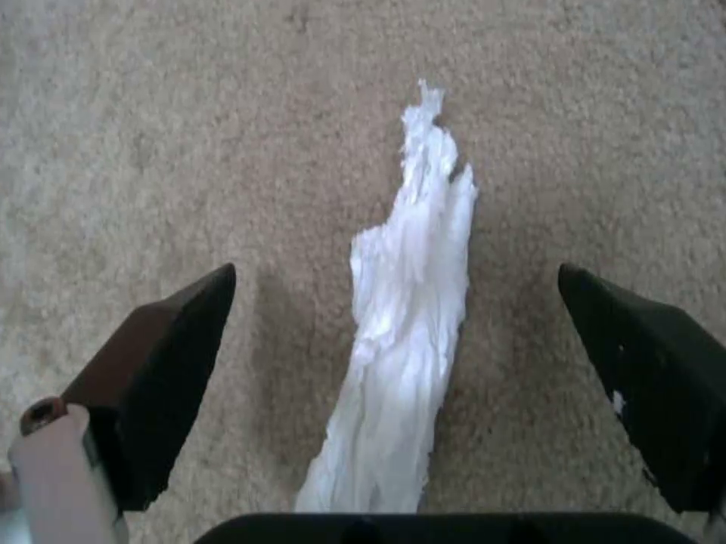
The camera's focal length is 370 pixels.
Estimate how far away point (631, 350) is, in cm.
8.7
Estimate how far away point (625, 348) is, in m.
0.09
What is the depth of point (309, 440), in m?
0.13
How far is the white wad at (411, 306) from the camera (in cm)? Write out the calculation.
Actual span ~ 4.0 cm
Edges: (352, 294), (464, 318)
Apparent span = sqrt((464 - 352)**2 + (318 - 294)**2) = 115 px
Distance from the camera = focal length * actual span / apparent span = 370 * 4.0 / 115 = 12.9 cm
